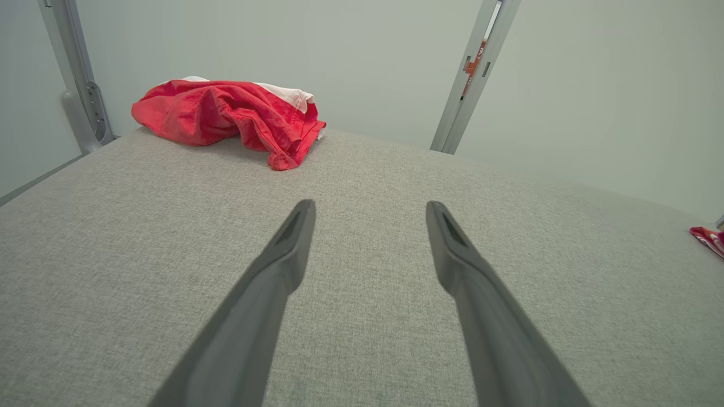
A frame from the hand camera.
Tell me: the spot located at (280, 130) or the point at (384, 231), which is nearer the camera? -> The point at (384, 231)
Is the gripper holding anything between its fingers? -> No, the space between the fingers is empty.
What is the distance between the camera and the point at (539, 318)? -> 22.0 centimetres
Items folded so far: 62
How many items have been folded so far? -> 62 items
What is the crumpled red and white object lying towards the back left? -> A piece of fabric
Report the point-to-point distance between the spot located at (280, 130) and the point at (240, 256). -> 15.2 centimetres
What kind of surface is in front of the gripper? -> A flat, light grey, textured surface
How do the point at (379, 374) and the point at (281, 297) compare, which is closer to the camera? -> The point at (281, 297)
